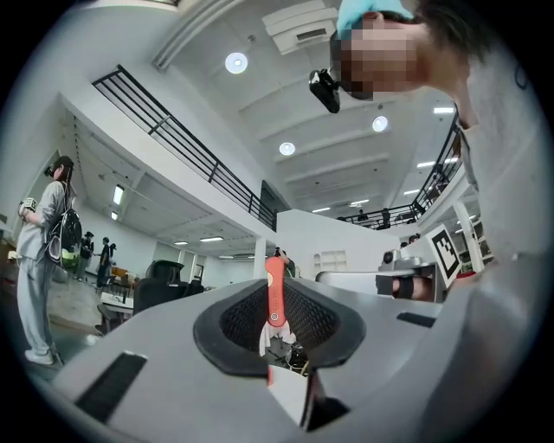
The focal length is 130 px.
Tell me how far into the scene the spot at pixel column 238, row 191 sits, measured from the camera. A rough figure will do.
Answer:
3.5 metres
Could you estimate how far the utility knife at column 274, row 298 is from the camera? A rough figure will do.
Answer:
0.1 metres
How far away does the spot at pixel column 372, row 195 sit from the point where this was shot? A rough figure will do.
Answer:
6.7 metres
Compute the norm of the vector from the spot at pixel column 238, row 191 to the utility knife at column 274, row 298. A rough figure will do.
Answer:
3.7 metres
What's the range from the camera to the spot at pixel column 375, row 227? A rough figure will do.
Answer:
4.8 metres
What's the camera depth reading for the spot at pixel column 302, row 141? A rough figure will do.
Answer:
4.6 metres
